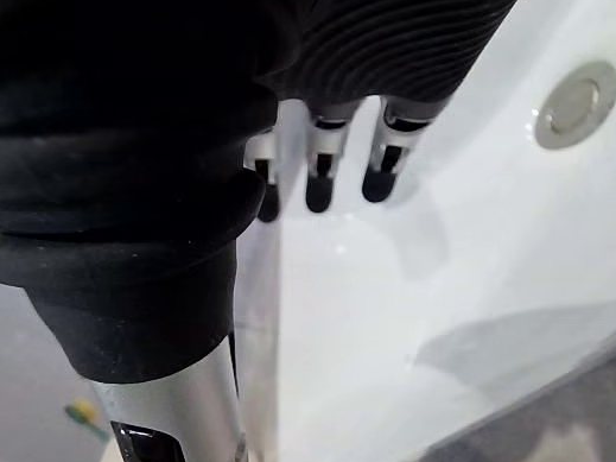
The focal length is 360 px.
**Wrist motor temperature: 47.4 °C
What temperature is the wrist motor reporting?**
The wrist motor is reporting 47.4 °C.

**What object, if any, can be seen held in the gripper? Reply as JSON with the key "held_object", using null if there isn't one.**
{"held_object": null}

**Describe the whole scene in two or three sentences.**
A robot hand with black and silver parts reaches over a smooth white basin. A round metal fitting is set into the basin near the right side of the view. Grey surfaces show beyond the basin, and a small blurry green and yellow item is at the lower left.

**Straight-line distance, the spot at pixel column 203, row 441 to the spot at pixel column 178, row 383 in millimeters? Just the number.**
20

**Say which is nearer to the lens: the spot at pixel column 449, row 80 or the round metal drain @ column 575, row 103.**
spot at pixel column 449, row 80

**how far is it the spot at pixel column 449, row 80 to the round metal drain @ column 575, row 103
[millimeters] Just the number.**
215

